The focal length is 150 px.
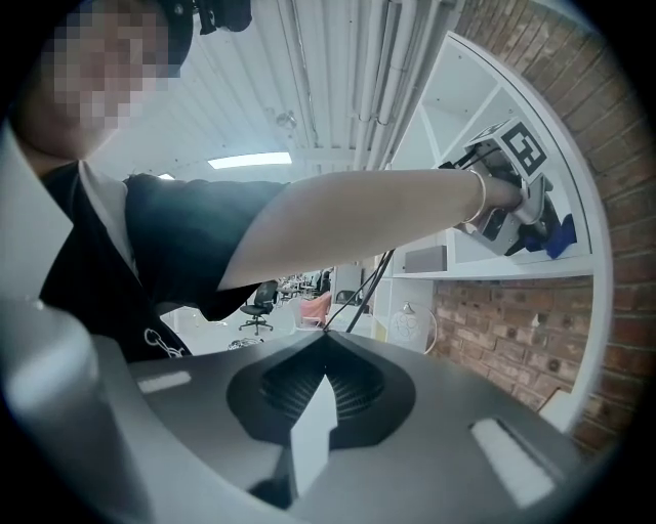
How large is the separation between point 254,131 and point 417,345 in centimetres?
279.0

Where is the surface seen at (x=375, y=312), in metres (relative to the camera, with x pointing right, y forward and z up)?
(0.307, 0.948, -0.356)

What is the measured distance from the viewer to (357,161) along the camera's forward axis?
1.632 m

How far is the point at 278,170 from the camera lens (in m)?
2.554

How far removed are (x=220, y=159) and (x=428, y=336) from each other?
2870mm

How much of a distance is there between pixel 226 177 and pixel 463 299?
4001mm

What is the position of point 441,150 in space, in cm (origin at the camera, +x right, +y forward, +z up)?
(33.5, 34.5, 31.7)

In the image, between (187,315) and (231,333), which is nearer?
(231,333)

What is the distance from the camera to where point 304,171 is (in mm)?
2555

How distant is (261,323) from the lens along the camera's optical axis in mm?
2912

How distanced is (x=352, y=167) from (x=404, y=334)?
251.6 centimetres

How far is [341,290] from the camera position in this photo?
3038 millimetres

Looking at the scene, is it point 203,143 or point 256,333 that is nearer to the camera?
point 203,143

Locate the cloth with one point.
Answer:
(561,237)

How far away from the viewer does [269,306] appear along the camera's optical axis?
3098 millimetres

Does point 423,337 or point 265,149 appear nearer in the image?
point 423,337

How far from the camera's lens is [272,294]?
3150 millimetres

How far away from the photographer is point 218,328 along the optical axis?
262.3cm
